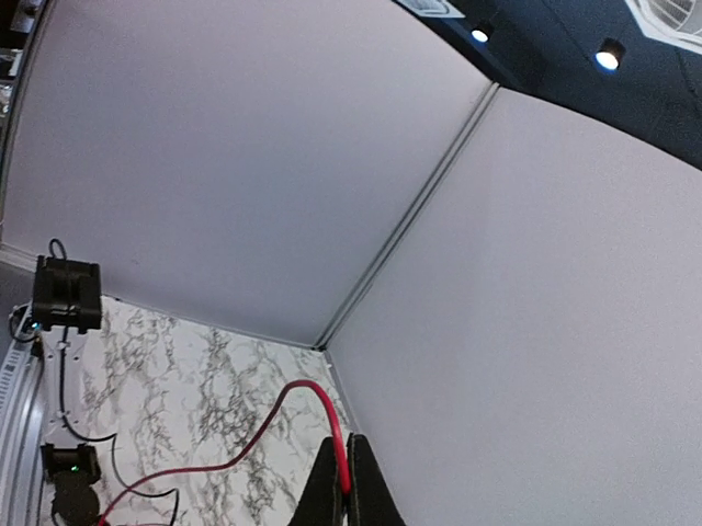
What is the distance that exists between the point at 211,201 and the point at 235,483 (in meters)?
0.627

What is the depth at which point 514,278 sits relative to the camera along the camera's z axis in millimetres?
721

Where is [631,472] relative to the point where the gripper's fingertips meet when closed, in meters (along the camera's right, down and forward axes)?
(0.448, 0.277, 0.308)

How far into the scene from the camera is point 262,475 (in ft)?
2.211

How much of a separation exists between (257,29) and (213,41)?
0.095 metres

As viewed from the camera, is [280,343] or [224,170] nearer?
[224,170]

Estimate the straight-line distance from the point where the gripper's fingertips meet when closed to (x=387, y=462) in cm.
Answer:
85.6

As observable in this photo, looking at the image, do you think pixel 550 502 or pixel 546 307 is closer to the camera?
pixel 550 502

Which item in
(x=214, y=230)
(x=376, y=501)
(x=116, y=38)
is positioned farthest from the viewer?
(x=214, y=230)

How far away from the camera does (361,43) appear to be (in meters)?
0.762

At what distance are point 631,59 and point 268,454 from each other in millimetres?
4134

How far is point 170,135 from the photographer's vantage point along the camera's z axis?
29.29 inches

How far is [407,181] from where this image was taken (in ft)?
3.286

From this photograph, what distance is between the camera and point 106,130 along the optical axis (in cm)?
68.5

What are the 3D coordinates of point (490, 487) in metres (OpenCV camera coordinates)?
(0.285, 0.432, 0.595)

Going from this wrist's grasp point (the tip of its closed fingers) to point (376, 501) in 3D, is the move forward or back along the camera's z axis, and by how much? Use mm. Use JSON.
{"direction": "back", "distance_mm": 30}

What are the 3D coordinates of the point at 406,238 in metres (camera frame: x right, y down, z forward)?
(0.182, -0.062, 1.049)

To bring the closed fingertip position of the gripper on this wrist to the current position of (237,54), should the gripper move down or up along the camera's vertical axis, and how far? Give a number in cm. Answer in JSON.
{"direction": "up", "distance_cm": 48.6}

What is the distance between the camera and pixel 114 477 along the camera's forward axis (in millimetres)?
491

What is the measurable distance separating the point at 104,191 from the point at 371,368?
81.0 centimetres

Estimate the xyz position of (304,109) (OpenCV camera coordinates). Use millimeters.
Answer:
(-84, -343, 811)

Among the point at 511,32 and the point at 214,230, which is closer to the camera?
the point at 214,230

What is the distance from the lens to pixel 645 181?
52.2cm

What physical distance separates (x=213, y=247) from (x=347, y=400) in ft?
1.831

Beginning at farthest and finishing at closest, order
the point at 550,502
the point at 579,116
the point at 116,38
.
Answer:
the point at 579,116 → the point at 116,38 → the point at 550,502

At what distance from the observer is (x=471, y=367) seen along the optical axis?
0.741 metres

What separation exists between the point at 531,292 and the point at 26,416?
0.973m
